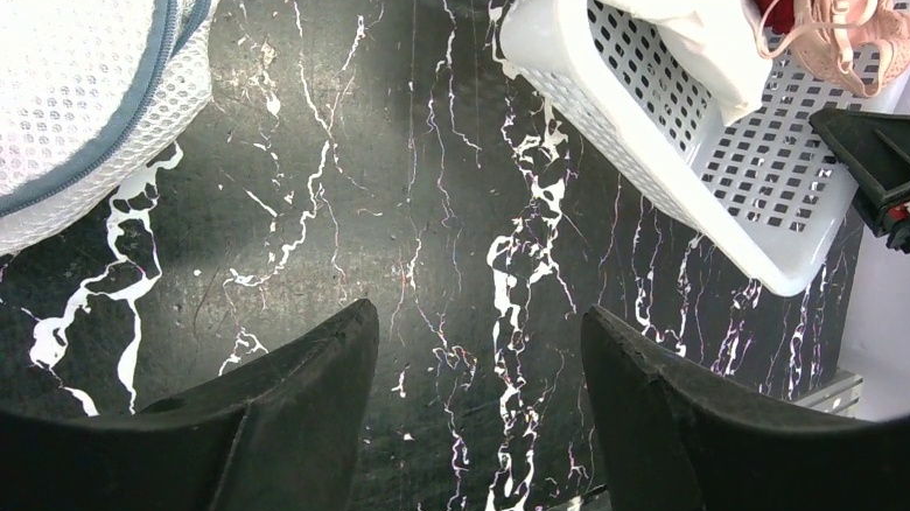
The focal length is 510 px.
- claw tip to the bag at <104, 30> distance: 14.1 centimetres.
- the white perforated plastic basket at <747, 181> left-right offset from the fingertips: Right: 18.9 centimetres.
- the white perforated plastic basket at <747, 181> approach depth from the jaw tips: 18.6 centimetres.
